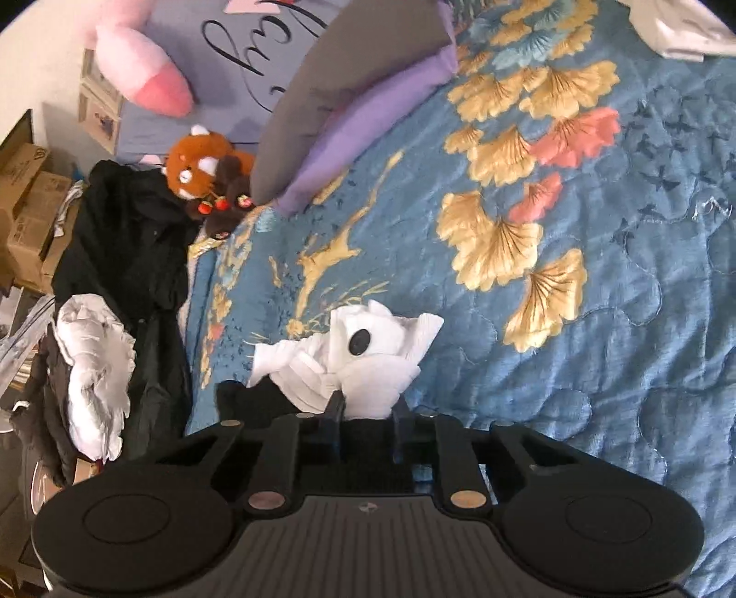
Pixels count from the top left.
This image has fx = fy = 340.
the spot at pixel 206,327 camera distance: 60.7 centimetres.
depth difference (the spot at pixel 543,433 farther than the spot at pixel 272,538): 6.3 centimetres.
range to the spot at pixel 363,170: 28.0 centimetres.
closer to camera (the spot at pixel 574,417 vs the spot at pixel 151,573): The spot at pixel 151,573.
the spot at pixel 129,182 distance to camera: 74.5 centimetres.
